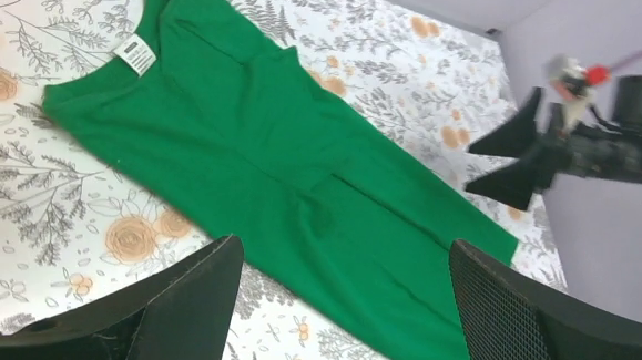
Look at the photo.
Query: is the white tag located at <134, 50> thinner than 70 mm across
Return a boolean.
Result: true
